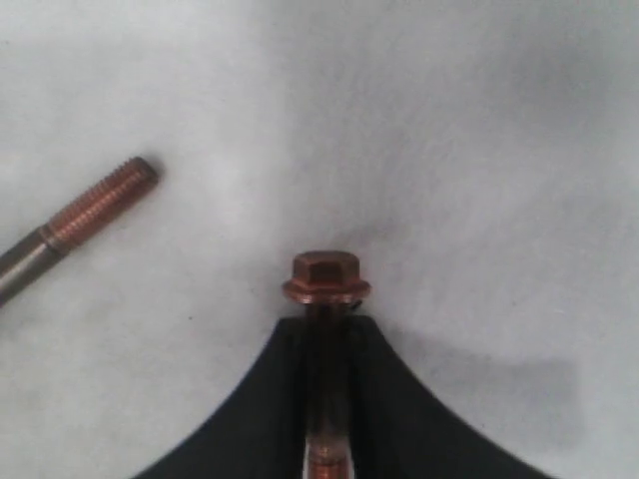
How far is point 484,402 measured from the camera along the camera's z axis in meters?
0.13

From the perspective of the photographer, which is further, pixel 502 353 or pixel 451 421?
pixel 502 353

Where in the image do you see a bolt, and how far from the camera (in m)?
(326,276), 0.110 m

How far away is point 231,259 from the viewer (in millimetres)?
131

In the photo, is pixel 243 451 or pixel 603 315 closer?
pixel 243 451

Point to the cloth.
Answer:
(479, 150)

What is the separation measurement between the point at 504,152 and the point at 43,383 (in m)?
0.14

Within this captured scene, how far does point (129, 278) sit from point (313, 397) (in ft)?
0.20

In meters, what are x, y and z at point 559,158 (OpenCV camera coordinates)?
(0.060, -0.015, 0.124)

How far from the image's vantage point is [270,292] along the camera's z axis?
13.0cm

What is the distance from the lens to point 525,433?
125mm

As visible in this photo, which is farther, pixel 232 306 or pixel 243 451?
pixel 232 306

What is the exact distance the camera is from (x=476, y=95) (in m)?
0.12

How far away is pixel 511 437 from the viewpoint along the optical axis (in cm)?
12.6

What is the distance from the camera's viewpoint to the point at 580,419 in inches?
4.89

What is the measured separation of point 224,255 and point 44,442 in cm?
7.1

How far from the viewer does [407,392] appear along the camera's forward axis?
8.2cm

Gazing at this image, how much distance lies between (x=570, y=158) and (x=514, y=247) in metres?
0.03

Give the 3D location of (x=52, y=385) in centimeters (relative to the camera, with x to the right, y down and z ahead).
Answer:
(-7.3, 4.5, 13.5)
